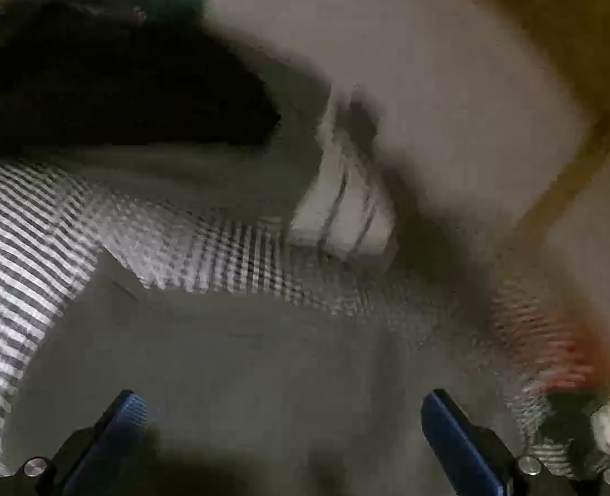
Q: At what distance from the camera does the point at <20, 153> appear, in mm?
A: Roughly 318 millimeters.
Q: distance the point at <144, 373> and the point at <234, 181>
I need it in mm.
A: The distance is about 321 millimeters.
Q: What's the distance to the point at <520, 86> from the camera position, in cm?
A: It's roughly 102.3 centimeters from the lens.
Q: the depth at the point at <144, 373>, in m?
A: 0.226 meters or so.
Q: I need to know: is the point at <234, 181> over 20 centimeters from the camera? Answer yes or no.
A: yes
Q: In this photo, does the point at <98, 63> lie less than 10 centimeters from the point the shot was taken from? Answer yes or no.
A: no
